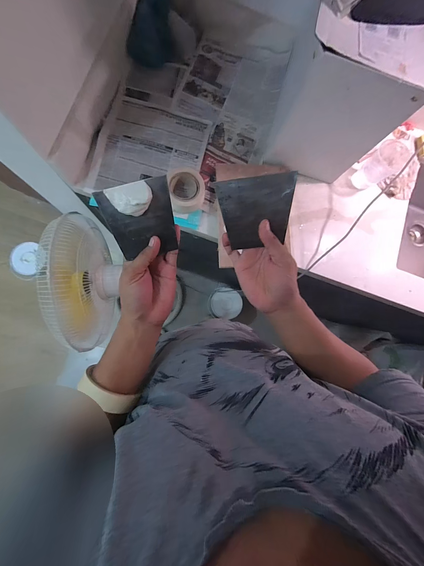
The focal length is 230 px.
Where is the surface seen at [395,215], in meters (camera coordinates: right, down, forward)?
(0.574, -0.213, 0.732)

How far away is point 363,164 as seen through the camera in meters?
0.72

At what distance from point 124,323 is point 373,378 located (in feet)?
1.21

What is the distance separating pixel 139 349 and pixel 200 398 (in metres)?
0.12

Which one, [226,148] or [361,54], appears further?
[226,148]

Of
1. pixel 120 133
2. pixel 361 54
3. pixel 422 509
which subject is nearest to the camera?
pixel 422 509

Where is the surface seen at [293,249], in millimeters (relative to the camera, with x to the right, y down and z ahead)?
(236, -98, 679)

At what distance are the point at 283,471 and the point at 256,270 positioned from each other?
0.789 feet

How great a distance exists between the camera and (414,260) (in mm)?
1028

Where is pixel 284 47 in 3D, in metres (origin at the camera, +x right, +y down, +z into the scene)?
(0.212, -0.689, 0.684)

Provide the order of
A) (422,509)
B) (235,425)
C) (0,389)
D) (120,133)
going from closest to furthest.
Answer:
(422,509), (235,425), (120,133), (0,389)

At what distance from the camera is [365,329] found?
131.6cm

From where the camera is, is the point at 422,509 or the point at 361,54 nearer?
the point at 422,509

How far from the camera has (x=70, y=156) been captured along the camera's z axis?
586 millimetres

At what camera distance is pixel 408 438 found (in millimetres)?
213

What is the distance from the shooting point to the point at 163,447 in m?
0.23

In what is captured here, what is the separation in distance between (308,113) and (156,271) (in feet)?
1.70

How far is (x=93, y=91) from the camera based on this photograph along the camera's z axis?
59.6 cm

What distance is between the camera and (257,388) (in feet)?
0.95

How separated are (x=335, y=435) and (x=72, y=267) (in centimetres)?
65.8

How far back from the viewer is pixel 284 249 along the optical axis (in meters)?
0.33

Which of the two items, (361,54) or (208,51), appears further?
(208,51)

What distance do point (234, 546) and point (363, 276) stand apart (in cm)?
71.8
